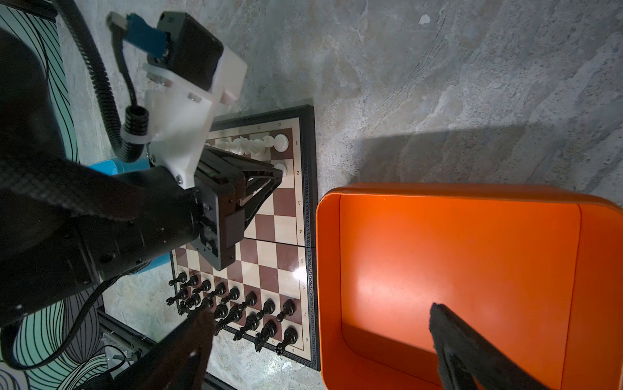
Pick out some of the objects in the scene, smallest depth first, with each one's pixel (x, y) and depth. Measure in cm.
orange plastic bin: [537, 271]; 16.8 cm
white chess piece: [280, 142]; 24.2 cm
black chess piece: [288, 308]; 26.3 cm
black chess piece: [290, 335]; 26.7 cm
chessboard: [275, 261]; 27.3 cm
black chess piece: [269, 307]; 27.8 cm
black chess piece: [269, 330]; 28.0 cm
black chess piece: [252, 323]; 29.3 cm
black chess piece: [235, 314]; 30.7 cm
black chess piece: [220, 289]; 32.0 cm
black chess piece: [221, 310]; 32.2 cm
black chess piece: [195, 299]; 35.1 cm

